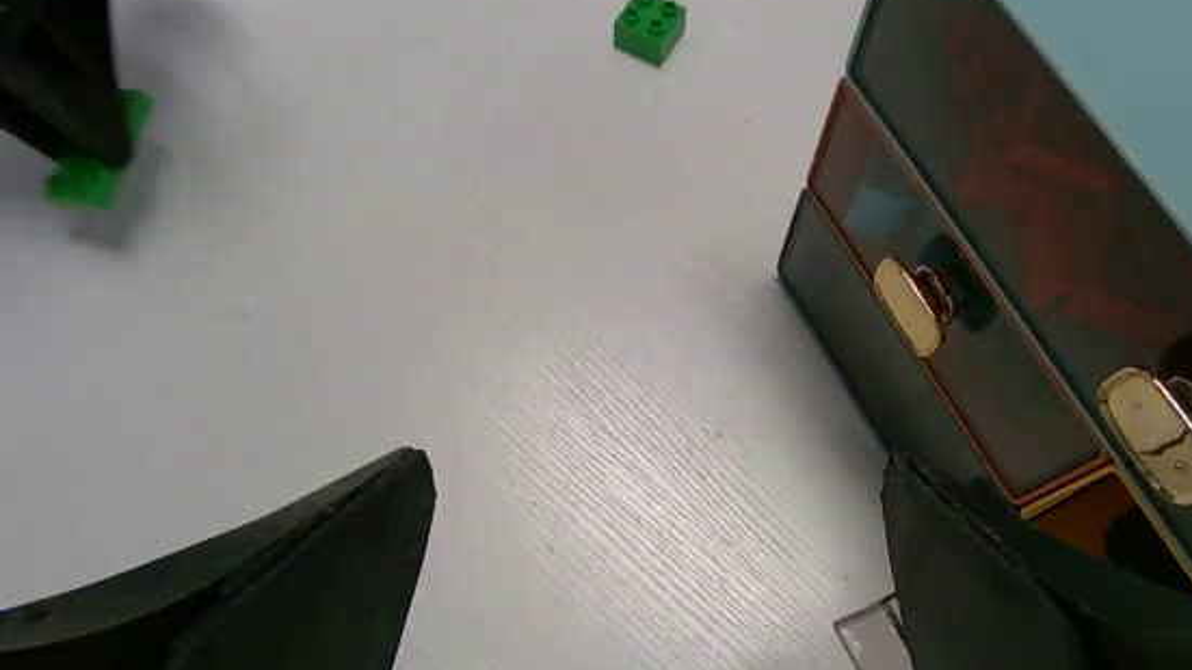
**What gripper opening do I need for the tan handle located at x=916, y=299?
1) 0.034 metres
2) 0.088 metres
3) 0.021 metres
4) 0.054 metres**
3

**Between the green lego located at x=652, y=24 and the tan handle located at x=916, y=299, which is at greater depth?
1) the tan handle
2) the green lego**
2

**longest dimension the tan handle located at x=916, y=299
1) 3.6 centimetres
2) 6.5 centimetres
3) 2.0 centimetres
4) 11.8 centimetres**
1

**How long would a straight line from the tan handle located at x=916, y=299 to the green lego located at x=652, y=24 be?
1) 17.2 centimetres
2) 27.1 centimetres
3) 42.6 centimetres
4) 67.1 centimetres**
2

